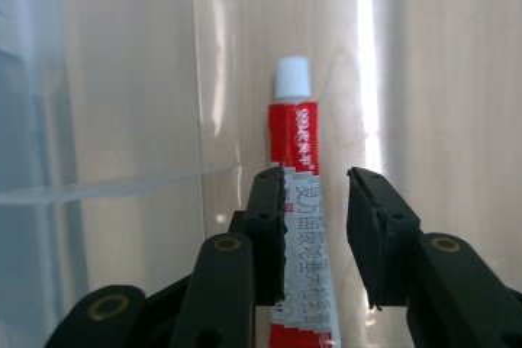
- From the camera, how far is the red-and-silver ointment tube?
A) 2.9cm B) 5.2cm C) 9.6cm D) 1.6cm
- C
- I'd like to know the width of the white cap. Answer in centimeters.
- 1.2cm
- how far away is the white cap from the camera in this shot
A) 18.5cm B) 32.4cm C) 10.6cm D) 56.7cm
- C
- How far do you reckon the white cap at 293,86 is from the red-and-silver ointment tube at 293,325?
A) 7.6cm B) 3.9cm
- A
